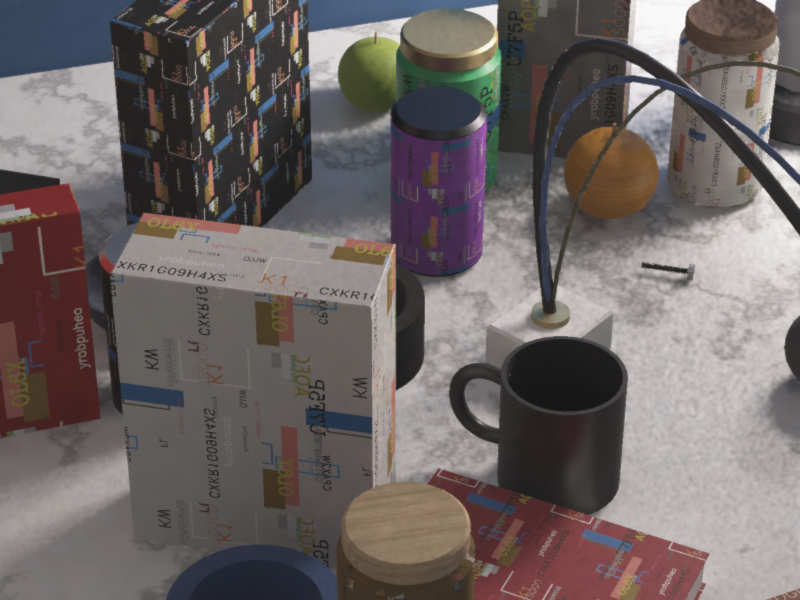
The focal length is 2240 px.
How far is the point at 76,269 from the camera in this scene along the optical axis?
1.387 m

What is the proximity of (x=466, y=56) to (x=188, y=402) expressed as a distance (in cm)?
41.0

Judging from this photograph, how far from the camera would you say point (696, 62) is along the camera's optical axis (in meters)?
1.589

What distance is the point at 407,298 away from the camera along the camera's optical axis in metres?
1.492

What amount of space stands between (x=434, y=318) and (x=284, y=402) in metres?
0.288

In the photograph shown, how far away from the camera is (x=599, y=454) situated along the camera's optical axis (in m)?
1.362

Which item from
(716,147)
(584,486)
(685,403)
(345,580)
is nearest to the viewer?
(345,580)

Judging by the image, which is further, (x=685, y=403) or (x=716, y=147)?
(x=716, y=147)

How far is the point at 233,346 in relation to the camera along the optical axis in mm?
1262

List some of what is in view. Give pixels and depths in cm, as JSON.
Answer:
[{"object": "mug", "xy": [550, 440], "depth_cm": 134.8}, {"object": "box", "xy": [253, 381], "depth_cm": 127.5}]

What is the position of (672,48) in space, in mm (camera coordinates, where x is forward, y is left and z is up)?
(1845, -224, 207)

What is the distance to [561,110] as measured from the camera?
1.686 m

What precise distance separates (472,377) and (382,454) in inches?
3.92

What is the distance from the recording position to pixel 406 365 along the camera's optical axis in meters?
1.481

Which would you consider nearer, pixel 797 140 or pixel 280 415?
pixel 280 415

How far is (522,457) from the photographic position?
1.367m

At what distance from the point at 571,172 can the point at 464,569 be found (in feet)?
1.683

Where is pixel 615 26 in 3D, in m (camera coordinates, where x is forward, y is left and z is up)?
(1.636, -0.157, 0.199)
